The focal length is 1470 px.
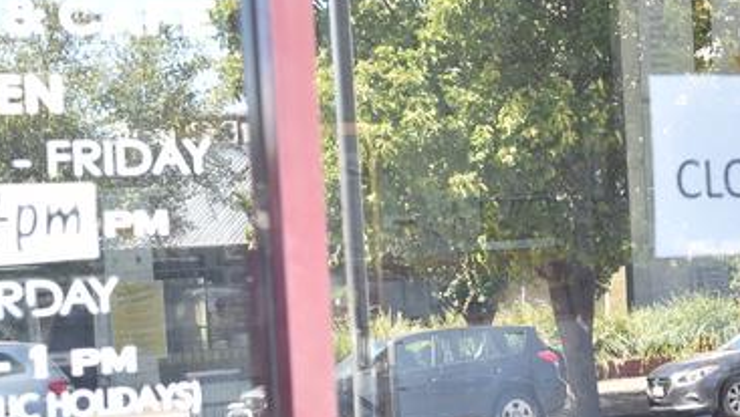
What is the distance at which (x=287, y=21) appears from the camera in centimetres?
215

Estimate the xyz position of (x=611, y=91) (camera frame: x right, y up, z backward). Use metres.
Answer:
(0.62, 0.30, -3.74)

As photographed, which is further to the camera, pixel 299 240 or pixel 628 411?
pixel 628 411

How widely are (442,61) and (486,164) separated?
0.94ft

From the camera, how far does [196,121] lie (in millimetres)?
2249

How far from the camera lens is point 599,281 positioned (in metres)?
3.68

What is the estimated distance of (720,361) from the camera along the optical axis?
3949 millimetres

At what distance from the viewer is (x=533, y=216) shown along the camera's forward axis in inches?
143

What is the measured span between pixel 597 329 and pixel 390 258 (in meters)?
0.64

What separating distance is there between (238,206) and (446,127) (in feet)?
4.38

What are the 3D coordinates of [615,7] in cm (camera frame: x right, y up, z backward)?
(64, 52, -381)

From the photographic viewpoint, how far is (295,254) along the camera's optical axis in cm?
215

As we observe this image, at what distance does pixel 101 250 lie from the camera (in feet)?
7.07

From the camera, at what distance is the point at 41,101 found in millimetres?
2152

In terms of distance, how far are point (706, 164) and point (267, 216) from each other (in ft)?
5.41

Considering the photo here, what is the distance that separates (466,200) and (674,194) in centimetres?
53

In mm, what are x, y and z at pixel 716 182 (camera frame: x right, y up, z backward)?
(833, 63, -3536)

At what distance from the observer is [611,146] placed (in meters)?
3.71

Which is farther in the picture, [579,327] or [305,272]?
[579,327]

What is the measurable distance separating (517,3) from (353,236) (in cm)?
92

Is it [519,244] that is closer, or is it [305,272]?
[305,272]
